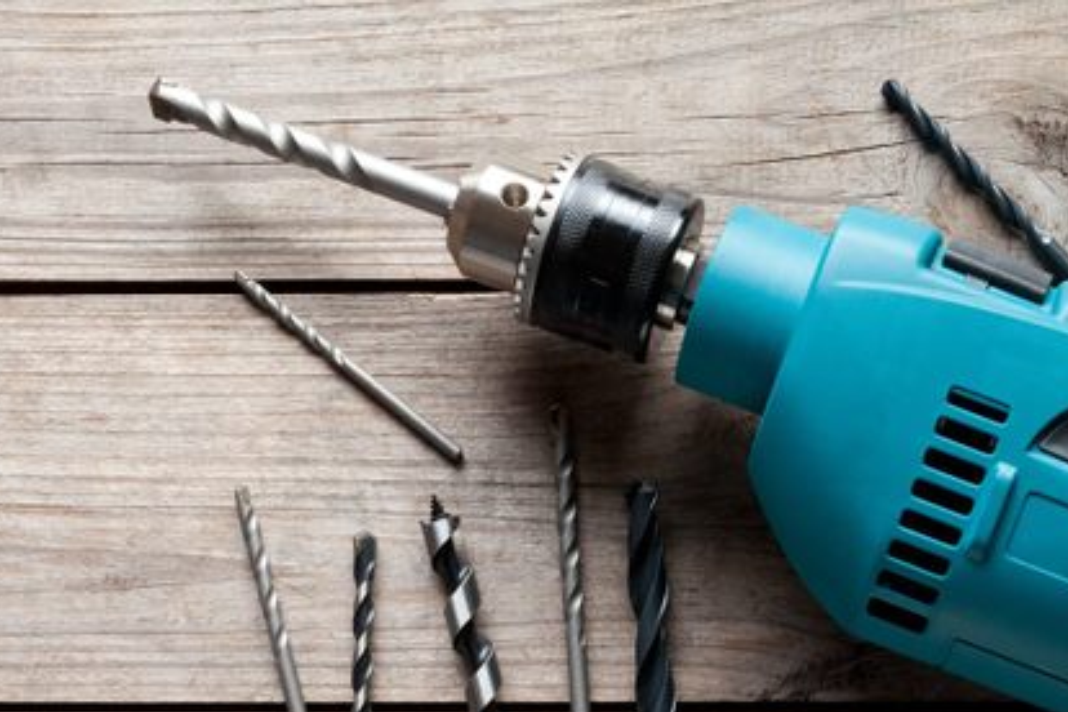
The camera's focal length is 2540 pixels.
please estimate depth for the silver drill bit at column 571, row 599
66.9 cm
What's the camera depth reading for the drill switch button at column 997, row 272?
61.6 cm
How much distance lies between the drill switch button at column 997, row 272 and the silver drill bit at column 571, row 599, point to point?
14.5 cm
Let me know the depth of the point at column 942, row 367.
60.3 cm
